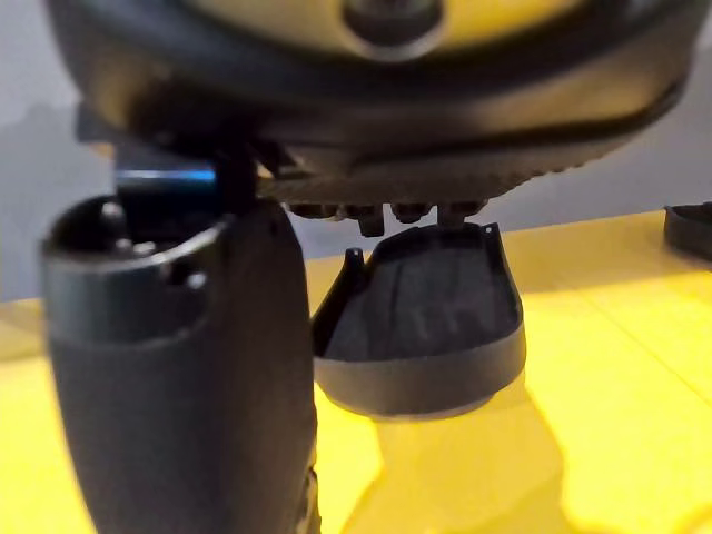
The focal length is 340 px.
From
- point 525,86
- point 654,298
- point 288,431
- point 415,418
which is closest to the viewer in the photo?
point 525,86

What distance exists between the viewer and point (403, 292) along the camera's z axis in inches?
11.53

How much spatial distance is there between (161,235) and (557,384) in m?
0.20

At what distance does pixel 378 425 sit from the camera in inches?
7.07

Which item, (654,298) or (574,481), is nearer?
(574,481)

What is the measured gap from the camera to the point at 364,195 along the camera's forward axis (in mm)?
75

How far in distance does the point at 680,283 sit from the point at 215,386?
0.34 meters

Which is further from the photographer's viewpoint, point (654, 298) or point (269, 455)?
point (654, 298)

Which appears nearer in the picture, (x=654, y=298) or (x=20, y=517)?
(x=20, y=517)

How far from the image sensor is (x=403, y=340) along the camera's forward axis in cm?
24.3

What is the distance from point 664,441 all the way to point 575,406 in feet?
0.12

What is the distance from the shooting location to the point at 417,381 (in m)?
0.17

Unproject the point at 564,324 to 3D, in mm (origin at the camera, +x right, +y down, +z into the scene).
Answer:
(139, 34, 235)

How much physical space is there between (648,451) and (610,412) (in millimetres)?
23

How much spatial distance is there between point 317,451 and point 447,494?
65 millimetres

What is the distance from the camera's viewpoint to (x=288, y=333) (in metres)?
0.07

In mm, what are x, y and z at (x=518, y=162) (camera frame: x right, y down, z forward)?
(28, -20, 61)

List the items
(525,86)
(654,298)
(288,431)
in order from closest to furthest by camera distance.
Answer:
(525,86) < (288,431) < (654,298)

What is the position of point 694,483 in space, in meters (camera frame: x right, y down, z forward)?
(0.132, 0.083, 0.132)

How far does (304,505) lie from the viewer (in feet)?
0.26

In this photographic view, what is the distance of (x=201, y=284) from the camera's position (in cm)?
4.7

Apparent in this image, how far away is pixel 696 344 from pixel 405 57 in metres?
0.26

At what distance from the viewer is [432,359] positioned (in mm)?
161
